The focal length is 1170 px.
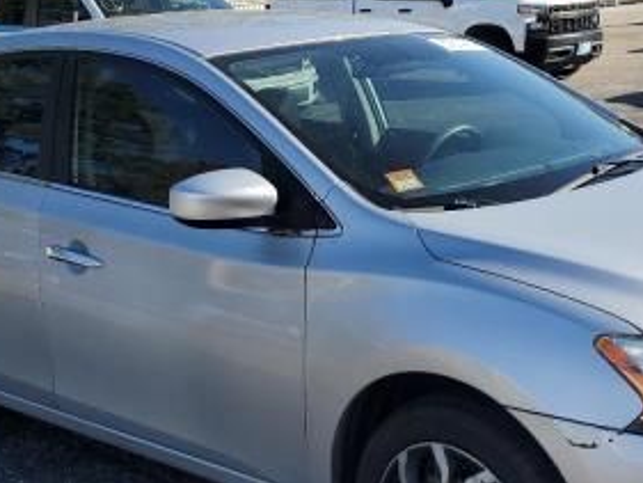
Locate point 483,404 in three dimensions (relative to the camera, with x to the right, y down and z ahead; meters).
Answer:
(0.41, 0.41, 2.92)

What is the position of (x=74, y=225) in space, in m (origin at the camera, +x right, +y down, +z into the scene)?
(-0.83, -0.05, 4.03)

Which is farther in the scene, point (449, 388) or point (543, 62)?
point (543, 62)

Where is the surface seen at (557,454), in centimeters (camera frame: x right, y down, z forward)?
(56, 51, 274)

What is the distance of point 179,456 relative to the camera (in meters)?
3.80

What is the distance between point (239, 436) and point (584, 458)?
123 centimetres

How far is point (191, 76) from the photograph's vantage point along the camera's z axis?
383cm

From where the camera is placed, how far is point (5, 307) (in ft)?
14.3

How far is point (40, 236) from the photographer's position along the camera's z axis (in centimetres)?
416

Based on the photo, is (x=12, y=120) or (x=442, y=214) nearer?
(x=442, y=214)

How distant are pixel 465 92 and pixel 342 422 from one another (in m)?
1.47

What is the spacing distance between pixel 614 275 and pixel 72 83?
223 cm

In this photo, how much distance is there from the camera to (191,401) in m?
3.68

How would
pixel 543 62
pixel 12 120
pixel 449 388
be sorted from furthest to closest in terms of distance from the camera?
1. pixel 543 62
2. pixel 12 120
3. pixel 449 388

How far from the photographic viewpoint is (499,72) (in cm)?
448

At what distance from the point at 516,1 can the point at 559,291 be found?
48.6 feet

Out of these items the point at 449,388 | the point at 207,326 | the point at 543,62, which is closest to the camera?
the point at 449,388

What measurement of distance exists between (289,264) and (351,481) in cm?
65

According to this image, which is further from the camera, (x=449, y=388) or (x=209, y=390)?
(x=209, y=390)

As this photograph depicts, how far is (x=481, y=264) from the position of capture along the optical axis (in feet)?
9.84

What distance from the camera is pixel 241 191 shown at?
3305 millimetres

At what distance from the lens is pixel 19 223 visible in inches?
168

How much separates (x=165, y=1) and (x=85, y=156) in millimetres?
10136
